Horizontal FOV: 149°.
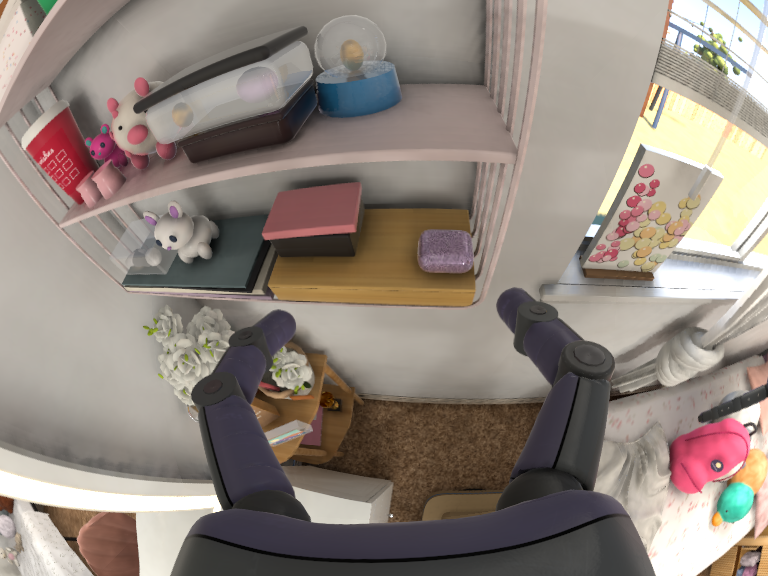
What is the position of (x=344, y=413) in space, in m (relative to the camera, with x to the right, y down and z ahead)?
(-0.180, 0.572, 1.255)

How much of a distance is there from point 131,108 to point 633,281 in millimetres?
850

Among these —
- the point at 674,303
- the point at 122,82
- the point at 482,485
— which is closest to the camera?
the point at 122,82

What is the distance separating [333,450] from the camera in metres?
1.166

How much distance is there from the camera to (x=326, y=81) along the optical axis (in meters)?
0.194

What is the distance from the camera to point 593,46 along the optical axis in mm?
164

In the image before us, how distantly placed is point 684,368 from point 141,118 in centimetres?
122.5

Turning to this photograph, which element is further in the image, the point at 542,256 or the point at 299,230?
the point at 542,256

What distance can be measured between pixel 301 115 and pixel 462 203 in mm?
245

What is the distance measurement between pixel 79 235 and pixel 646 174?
100.3cm

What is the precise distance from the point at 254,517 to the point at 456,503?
1438 millimetres

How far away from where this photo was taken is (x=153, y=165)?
0.242 m

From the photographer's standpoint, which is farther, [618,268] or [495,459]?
[495,459]

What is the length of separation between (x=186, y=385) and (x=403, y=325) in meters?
0.555

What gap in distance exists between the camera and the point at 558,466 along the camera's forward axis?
0.149 feet

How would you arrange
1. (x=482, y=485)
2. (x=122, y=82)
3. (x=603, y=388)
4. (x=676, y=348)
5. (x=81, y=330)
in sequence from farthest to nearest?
(x=482, y=485) > (x=676, y=348) > (x=81, y=330) > (x=122, y=82) > (x=603, y=388)

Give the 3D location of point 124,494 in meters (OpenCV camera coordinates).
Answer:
(-0.532, 0.424, 0.327)

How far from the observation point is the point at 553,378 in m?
0.085

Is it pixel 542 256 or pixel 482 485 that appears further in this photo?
pixel 482 485

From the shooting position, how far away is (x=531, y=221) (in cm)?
38.3

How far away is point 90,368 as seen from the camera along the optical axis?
0.382 metres

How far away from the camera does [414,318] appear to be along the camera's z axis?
682 mm

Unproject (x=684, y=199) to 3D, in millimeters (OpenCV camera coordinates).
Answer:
(508, -150, 297)
